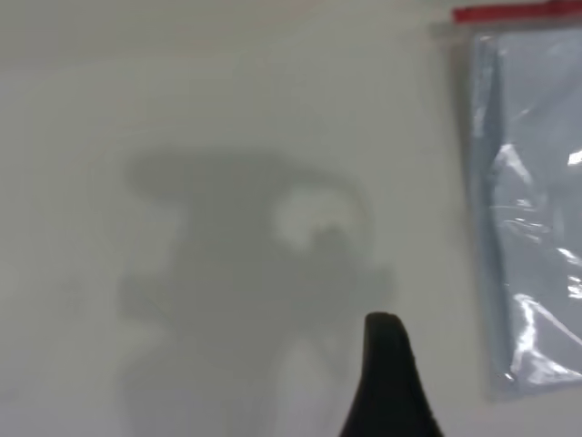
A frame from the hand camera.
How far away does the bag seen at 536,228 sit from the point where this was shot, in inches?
Roughly 12.7 inches.
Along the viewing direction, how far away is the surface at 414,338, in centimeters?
It's 31.8 centimeters away.
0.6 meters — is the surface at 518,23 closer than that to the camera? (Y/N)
Y
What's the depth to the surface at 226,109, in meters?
About 0.303 meters.
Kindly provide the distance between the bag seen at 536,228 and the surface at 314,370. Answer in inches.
That's roughly 6.0 inches.
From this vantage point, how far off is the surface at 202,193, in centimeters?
Roughly 30.2 centimeters.
